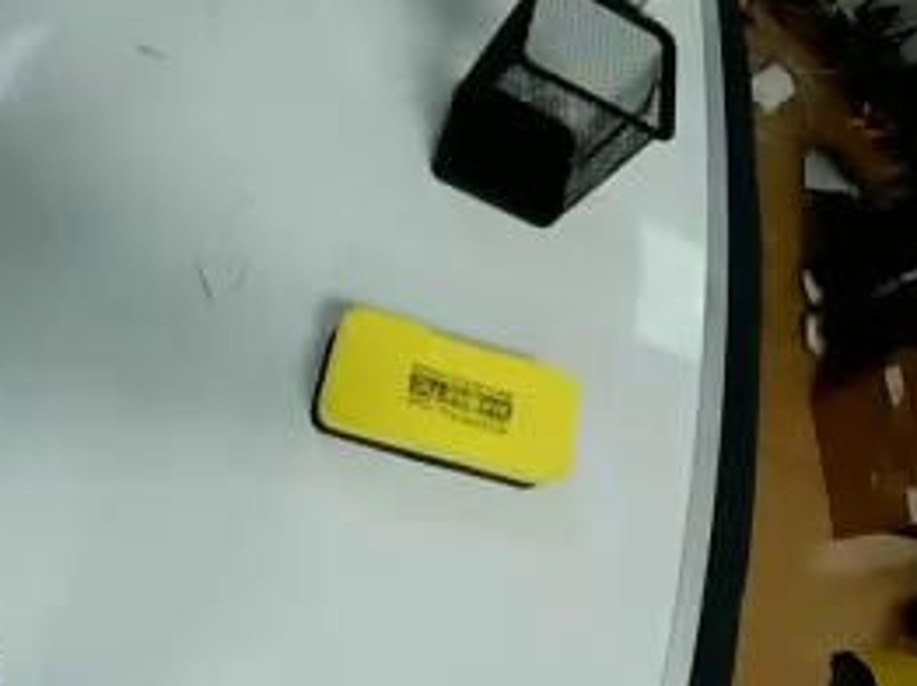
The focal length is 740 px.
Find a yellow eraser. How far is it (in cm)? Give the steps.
Pixel: (439, 397)
Edges: (436, 459), (468, 345)
Apparent size = √((468 − 436)² + (459 − 345)²) = 118 px
Actual size ≈ 5.0 cm
Depth = focal length × actual size ÷ apparent size = 740 × 5.0 ÷ 118 = 31.4 cm
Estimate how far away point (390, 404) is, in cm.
29.0
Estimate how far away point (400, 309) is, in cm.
33.2
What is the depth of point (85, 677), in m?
0.235
